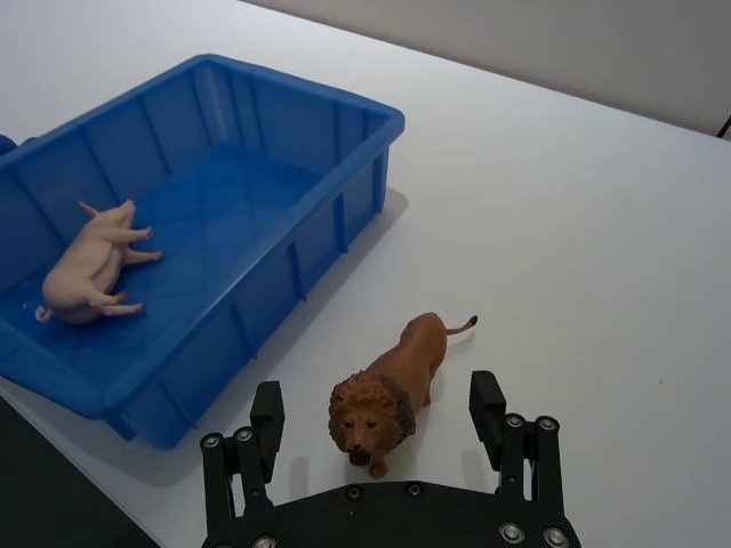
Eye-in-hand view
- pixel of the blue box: <343, 106>
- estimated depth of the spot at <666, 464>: 0.218 m
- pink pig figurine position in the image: <96, 260>
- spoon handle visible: no
